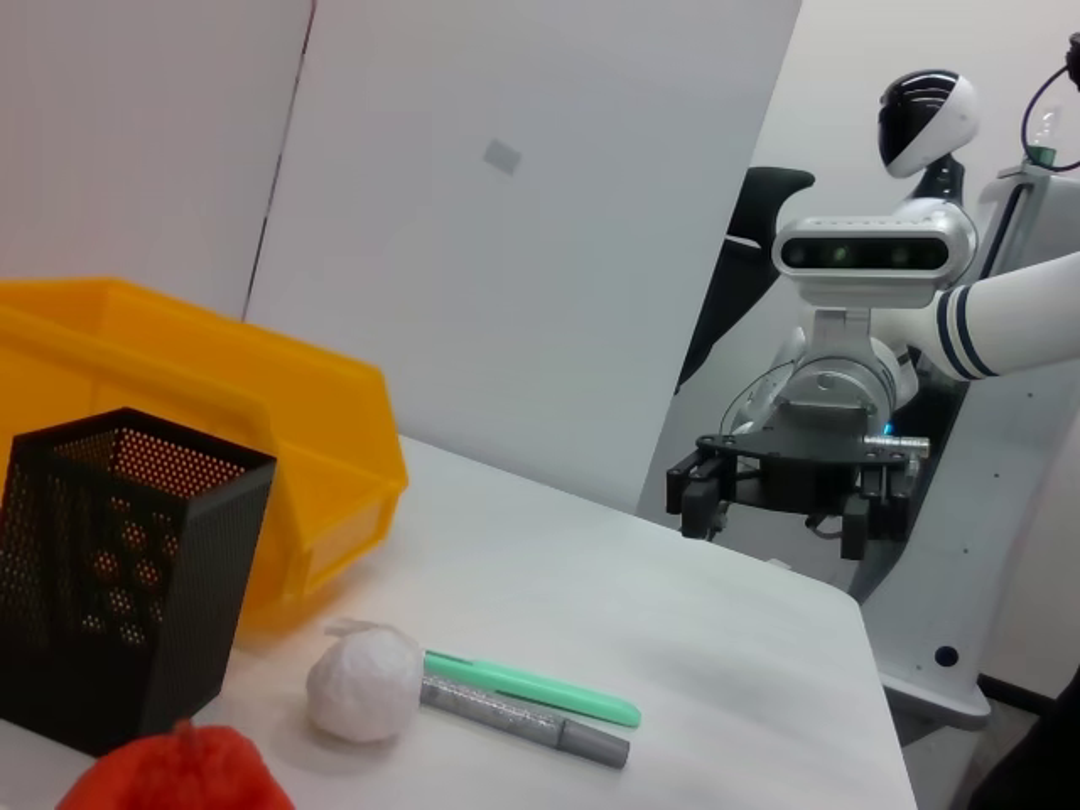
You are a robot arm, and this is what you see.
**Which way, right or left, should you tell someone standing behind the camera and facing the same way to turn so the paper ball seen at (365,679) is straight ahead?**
Left

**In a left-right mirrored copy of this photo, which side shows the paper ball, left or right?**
Right

